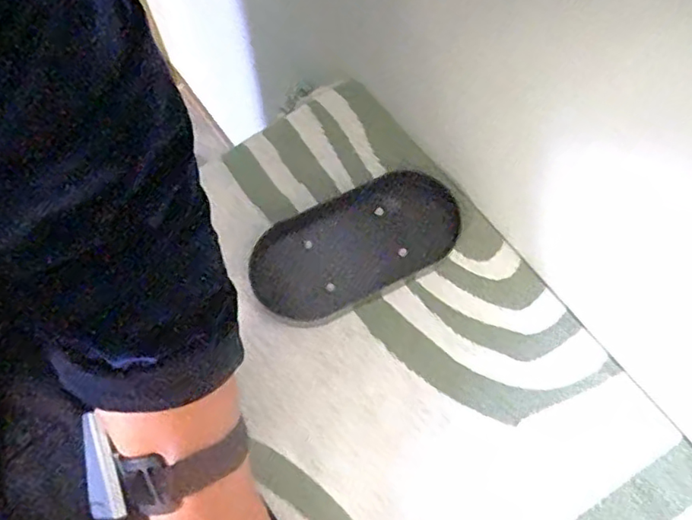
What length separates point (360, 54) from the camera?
1.617ft

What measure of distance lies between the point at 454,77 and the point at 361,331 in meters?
0.196

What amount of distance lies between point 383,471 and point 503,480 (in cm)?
8.3

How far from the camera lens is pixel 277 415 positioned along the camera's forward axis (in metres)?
0.410

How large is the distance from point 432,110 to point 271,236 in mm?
161

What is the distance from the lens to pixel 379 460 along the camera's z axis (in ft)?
1.322

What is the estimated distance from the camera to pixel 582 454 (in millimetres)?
397

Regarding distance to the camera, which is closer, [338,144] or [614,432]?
[614,432]

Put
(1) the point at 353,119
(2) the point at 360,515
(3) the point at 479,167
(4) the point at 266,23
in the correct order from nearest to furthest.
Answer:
1. (2) the point at 360,515
2. (3) the point at 479,167
3. (1) the point at 353,119
4. (4) the point at 266,23

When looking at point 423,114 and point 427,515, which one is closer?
point 427,515

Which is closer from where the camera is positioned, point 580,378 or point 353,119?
point 580,378

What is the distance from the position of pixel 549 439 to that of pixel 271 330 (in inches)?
8.37

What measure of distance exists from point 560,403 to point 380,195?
0.673 feet

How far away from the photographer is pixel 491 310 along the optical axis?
0.437 m

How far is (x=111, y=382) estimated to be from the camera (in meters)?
0.283

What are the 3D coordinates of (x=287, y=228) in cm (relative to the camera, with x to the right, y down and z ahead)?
(-4.7, -2.6, 45.8)

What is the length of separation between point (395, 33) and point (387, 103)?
7.7 centimetres

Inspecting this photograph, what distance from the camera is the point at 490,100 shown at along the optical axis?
0.391m

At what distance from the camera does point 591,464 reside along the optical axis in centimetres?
39.5

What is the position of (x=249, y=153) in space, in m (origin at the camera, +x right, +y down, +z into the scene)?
(-0.081, -0.090, 0.485)

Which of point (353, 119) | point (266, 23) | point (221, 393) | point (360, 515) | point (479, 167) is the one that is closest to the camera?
point (221, 393)

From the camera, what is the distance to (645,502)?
0.386 metres

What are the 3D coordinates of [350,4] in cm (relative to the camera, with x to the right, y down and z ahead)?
(0.3, -20.8, 46.2)
